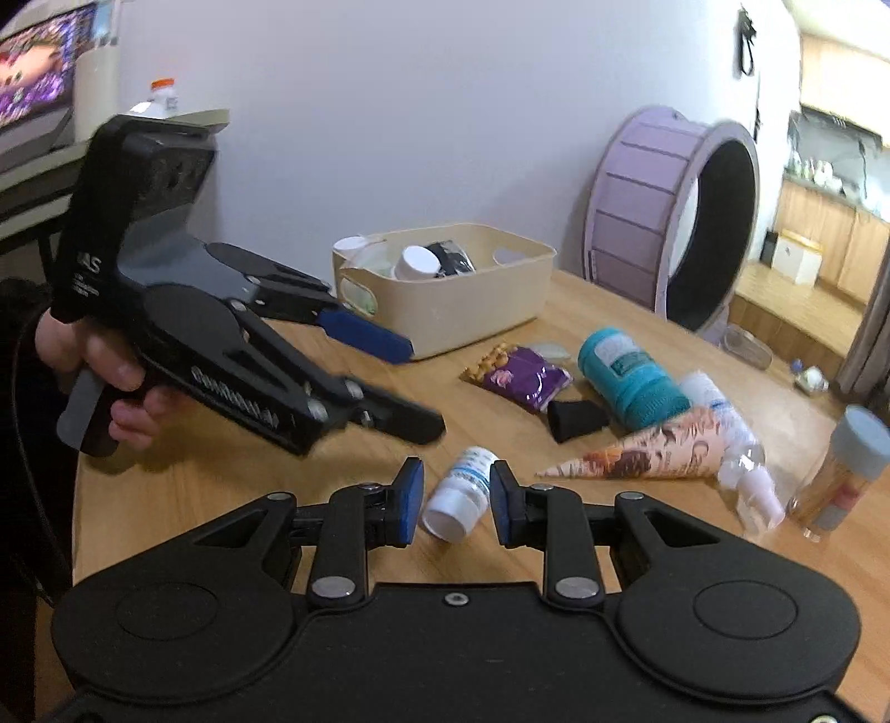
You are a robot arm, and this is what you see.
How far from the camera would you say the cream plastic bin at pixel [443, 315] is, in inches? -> About 12.7 inches from the camera.
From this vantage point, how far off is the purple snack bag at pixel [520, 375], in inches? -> Roughly 12.1 inches from the viewpoint.
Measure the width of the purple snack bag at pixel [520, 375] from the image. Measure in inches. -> I'd put it at 2.6 inches.
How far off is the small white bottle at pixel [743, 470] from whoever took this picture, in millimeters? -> Looks like 212 millimeters.
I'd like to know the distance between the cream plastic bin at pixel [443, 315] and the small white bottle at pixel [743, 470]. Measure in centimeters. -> It comes to 24.6 centimeters.
